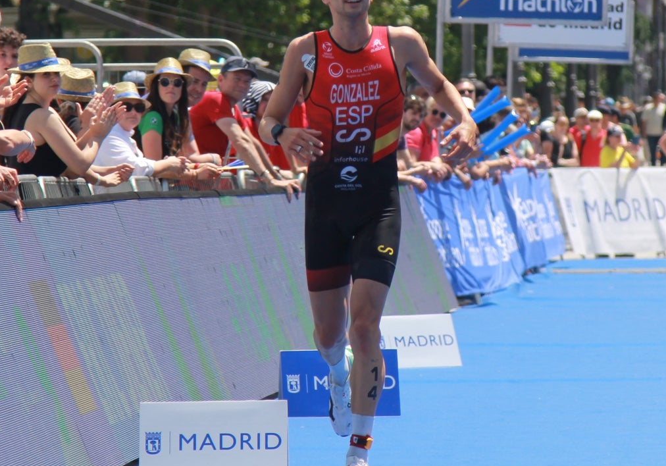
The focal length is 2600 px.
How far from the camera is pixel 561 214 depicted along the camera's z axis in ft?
132

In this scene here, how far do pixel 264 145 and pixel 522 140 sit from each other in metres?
16.2

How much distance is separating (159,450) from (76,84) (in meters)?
5.99

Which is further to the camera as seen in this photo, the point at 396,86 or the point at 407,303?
the point at 407,303

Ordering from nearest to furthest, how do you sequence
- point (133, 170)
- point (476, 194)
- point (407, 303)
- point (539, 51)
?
point (133, 170) → point (407, 303) → point (476, 194) → point (539, 51)

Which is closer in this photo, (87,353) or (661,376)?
(87,353)

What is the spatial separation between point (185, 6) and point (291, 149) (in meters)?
43.5

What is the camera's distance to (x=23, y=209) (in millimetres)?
10546

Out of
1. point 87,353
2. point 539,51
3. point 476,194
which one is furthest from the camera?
point 539,51

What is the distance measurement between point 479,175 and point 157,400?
17.1 m

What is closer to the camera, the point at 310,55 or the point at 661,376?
the point at 310,55

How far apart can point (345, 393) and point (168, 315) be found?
124 centimetres

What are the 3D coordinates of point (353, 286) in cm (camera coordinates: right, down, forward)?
(9, 24, 1155)

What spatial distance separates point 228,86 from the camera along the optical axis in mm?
19530

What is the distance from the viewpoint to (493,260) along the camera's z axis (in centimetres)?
2968

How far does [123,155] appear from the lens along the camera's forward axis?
662 inches

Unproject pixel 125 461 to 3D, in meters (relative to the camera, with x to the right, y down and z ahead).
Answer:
(-0.93, 1.02, 11.65)

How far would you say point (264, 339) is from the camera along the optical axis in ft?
52.4

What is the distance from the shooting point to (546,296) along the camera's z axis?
96.2 feet

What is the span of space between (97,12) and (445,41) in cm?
4596

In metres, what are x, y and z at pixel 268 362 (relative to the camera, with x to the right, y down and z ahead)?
(-0.39, 0.79, 15.96)

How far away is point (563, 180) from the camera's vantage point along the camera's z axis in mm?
40008

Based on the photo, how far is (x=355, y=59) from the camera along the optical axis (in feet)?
37.8
